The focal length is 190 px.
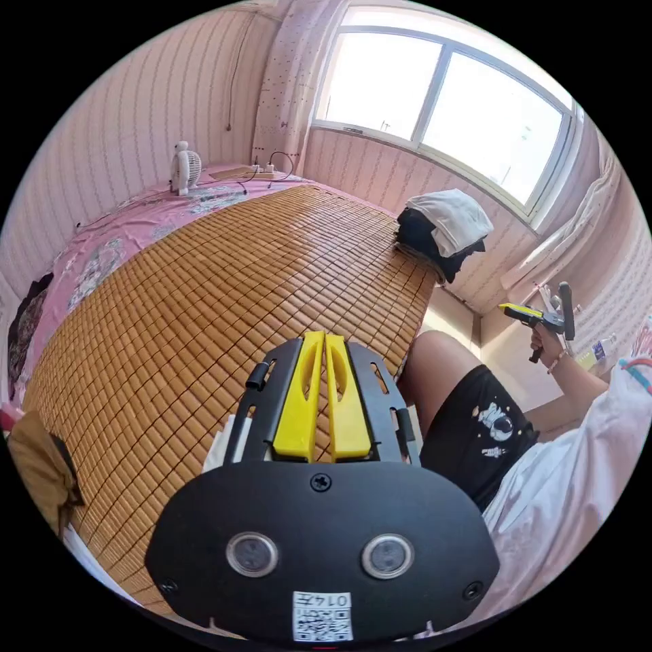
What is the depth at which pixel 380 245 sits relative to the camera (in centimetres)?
59.6

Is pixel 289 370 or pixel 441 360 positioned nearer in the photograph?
pixel 289 370

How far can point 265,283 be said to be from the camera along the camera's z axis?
39.9 cm

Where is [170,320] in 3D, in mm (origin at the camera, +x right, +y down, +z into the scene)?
(-320, -21, 307)

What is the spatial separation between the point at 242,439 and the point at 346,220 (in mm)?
771

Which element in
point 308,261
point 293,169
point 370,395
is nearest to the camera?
point 370,395

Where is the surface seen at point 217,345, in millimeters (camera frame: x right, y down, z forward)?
(-195, 24, 301)

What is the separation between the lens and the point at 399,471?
47 millimetres

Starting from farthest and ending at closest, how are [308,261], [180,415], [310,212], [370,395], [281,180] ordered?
[281,180] → [310,212] → [308,261] → [180,415] → [370,395]

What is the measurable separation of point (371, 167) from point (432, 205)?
41.45 inches

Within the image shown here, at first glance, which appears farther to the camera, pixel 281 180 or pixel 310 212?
pixel 281 180

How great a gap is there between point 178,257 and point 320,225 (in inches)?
18.24

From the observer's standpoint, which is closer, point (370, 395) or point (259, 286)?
point (370, 395)

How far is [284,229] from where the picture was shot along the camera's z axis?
54.5cm

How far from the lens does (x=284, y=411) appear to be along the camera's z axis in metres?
0.072

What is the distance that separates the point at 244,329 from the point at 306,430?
304 millimetres

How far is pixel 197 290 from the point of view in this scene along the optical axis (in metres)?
0.360

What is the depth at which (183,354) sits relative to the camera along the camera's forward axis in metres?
0.279

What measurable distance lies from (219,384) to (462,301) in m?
1.779

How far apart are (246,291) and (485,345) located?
156.6cm

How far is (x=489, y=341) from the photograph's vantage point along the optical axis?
1.111 m

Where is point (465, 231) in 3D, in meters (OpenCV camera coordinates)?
(0.401, -0.294, 0.430)

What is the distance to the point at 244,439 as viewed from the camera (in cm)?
6.0
